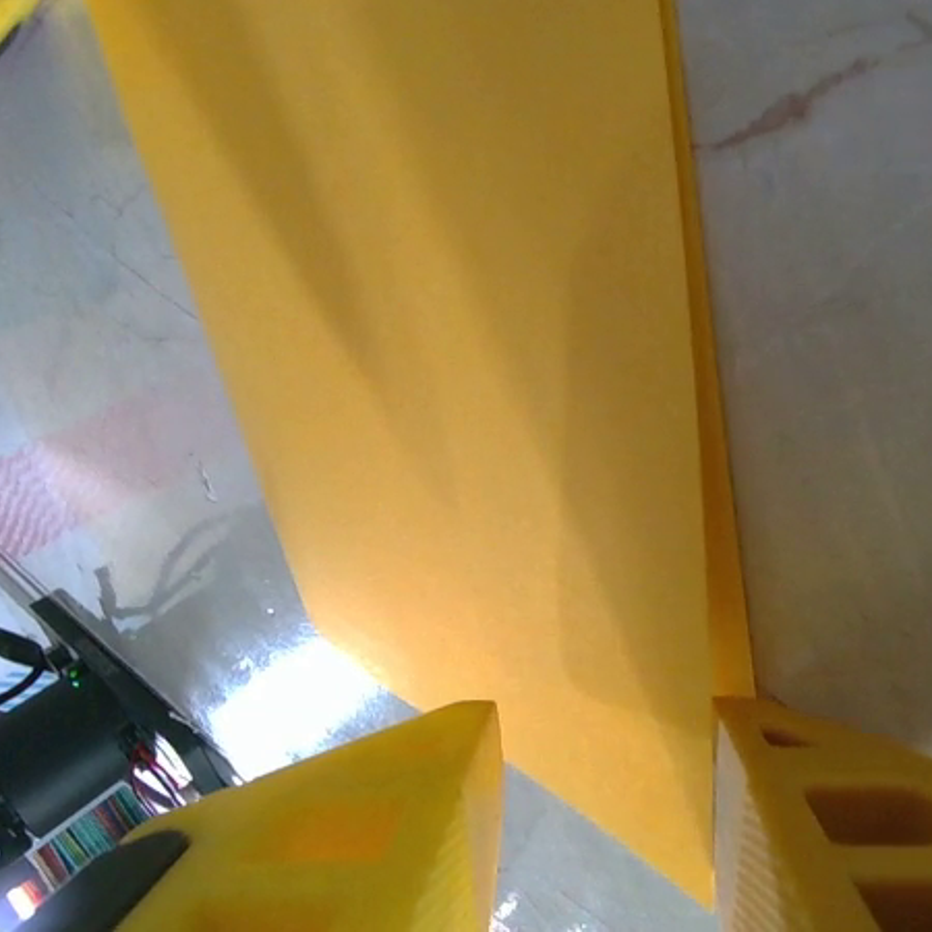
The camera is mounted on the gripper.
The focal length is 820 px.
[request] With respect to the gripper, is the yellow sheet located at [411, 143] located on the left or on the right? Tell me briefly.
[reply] Left, no doubt.
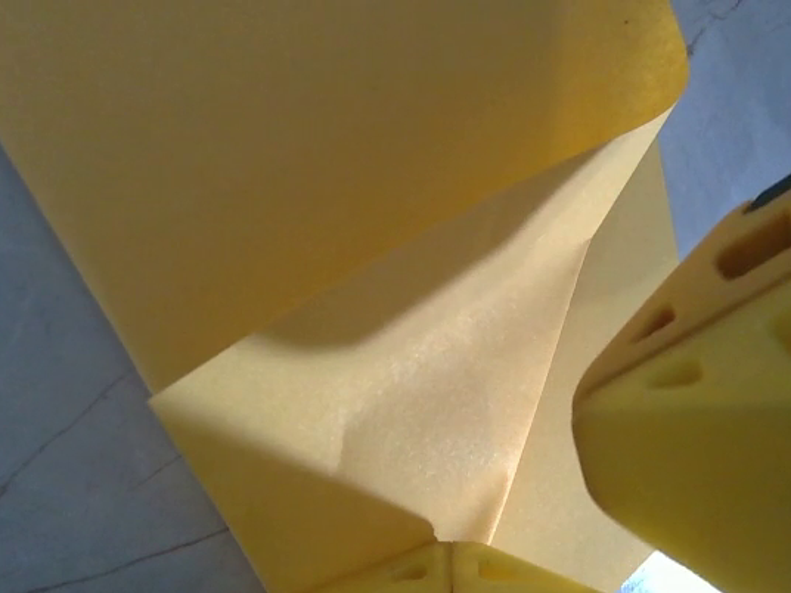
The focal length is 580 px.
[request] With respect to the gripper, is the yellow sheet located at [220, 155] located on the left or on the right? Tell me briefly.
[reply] Left, no doubt.
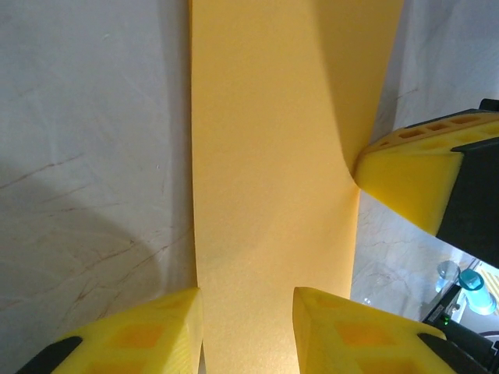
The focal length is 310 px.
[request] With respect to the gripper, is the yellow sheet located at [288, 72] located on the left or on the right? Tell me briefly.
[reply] Right, no doubt.
